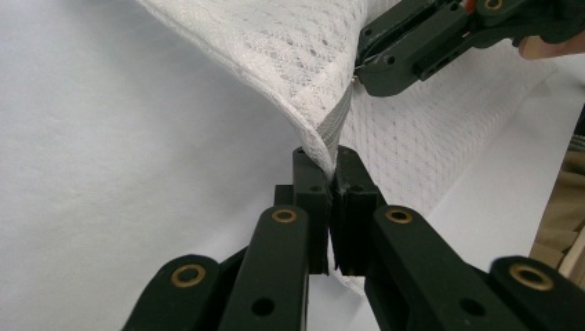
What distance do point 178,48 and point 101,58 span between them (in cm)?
2.9

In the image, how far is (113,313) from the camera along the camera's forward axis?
0.314ft

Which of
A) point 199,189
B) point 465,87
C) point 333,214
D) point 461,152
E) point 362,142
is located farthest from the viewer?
point 465,87

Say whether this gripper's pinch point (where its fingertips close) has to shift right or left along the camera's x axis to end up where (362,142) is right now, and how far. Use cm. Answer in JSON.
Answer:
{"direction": "right", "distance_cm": 2.5}

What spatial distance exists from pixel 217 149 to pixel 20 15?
3.31 inches

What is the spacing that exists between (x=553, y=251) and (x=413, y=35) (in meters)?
0.20

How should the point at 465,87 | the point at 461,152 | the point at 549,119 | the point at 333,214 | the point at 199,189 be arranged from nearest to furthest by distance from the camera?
the point at 333,214 → the point at 199,189 → the point at 461,152 → the point at 465,87 → the point at 549,119

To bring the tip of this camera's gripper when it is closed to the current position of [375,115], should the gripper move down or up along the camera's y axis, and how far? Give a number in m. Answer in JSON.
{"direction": "up", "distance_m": 0.029}

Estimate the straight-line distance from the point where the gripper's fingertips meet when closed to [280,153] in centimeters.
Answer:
2.7

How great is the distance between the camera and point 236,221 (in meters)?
0.12

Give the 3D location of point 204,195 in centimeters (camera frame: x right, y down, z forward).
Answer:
(-3.4, 1.1, 11.6)

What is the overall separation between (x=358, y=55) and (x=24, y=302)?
140 mm

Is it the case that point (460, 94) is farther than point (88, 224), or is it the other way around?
point (460, 94)

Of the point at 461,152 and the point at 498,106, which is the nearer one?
the point at 461,152

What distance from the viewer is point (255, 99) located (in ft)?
0.44

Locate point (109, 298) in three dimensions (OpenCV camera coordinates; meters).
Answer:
(-0.059, 0.043, 0.096)

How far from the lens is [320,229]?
76 millimetres

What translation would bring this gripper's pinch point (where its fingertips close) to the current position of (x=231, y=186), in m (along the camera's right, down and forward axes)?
(-0.035, 0.007, 0.009)

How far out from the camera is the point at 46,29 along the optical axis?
0.11 meters

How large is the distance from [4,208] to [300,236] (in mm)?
95

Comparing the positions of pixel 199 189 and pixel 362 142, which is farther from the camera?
pixel 362 142

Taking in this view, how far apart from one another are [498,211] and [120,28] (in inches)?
8.73

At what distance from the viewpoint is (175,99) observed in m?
0.12

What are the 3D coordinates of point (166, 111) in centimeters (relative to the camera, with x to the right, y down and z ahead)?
(-5.0, -2.2, 11.9)

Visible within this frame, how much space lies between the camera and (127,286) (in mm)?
99

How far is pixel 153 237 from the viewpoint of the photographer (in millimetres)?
105

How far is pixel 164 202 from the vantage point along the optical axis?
0.360ft
